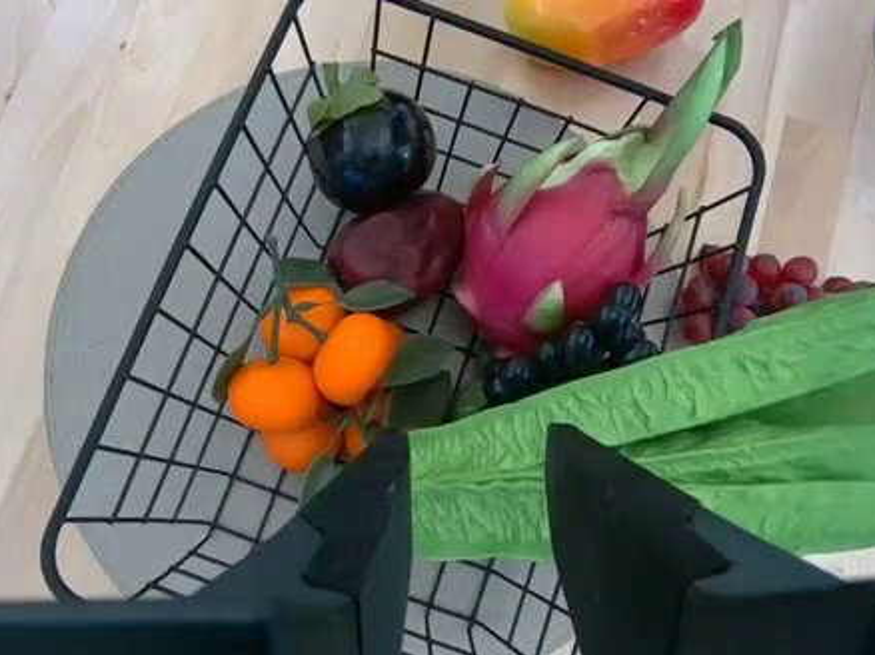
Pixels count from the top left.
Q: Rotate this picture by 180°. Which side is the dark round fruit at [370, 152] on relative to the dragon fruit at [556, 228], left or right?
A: Right
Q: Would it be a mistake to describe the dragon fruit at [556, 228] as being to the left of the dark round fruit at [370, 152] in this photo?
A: Yes
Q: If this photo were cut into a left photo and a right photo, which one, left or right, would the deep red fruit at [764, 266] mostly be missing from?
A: Left
